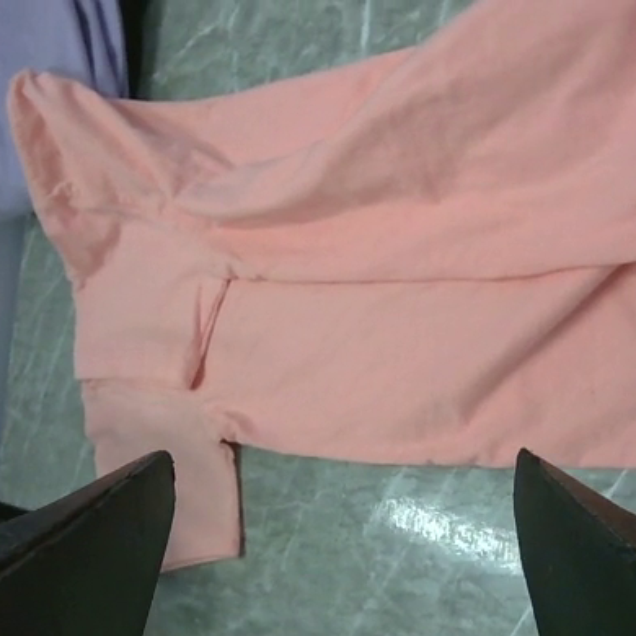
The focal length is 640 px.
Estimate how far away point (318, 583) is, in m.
0.419
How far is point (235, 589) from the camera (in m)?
0.468
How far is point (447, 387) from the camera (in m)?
0.364
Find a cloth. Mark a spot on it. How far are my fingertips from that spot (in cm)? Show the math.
Where the fingertips would meet: at (340, 468), depth: about 14.9 cm
Cloth: at (563, 229), depth: about 32.3 cm
Ahead = object depth - fingertip depth = 32.3 - 14.9 = 17.4 cm
Right of the fingertips: about 10.6 cm
Down from the fingertips: about -9.9 cm
Distance = sqrt(ahead^2 + right^2 + down^2) = sqrt(17.4^2 + 10.6^2 + (-9.9)^2) = 22.7 cm
